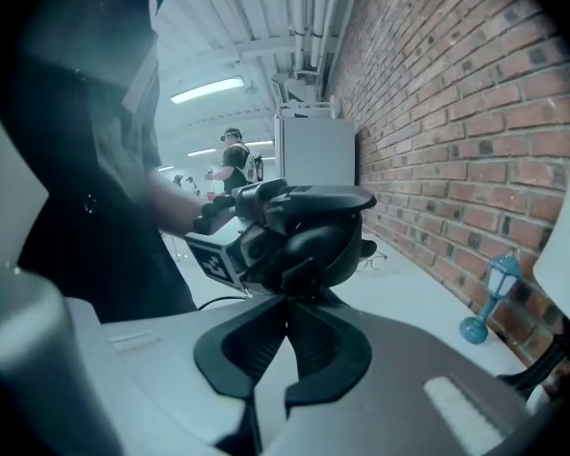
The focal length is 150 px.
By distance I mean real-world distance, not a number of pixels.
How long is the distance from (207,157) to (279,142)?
361.1 cm

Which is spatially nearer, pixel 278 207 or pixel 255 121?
pixel 278 207

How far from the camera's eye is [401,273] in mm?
398

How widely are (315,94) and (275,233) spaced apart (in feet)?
8.519

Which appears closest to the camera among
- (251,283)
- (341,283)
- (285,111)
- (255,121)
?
(251,283)

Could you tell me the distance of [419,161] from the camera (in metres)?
0.386

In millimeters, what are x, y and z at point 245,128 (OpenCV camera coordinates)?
(-1066, -2610, 3329)

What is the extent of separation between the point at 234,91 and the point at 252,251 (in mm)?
3339

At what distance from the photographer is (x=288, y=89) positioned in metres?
1.614

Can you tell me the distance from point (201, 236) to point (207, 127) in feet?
14.774

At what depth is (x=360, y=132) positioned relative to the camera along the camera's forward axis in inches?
33.54

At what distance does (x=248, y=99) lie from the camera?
2365mm

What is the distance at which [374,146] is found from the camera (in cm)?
69.6

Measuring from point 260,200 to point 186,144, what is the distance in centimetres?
484.7

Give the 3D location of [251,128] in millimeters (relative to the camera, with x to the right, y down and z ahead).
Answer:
(-912, -2611, 3345)

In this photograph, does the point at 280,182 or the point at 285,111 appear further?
the point at 285,111

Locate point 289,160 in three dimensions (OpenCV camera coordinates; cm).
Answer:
(3.0, -44.5, 90.5)

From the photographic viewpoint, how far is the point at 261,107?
2681 mm

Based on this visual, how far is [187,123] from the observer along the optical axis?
9.713ft

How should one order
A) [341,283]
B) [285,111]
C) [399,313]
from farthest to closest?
[285,111]
[341,283]
[399,313]

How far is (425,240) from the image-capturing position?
38.6 cm

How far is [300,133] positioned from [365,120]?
44.9 centimetres

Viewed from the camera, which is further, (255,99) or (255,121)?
(255,121)
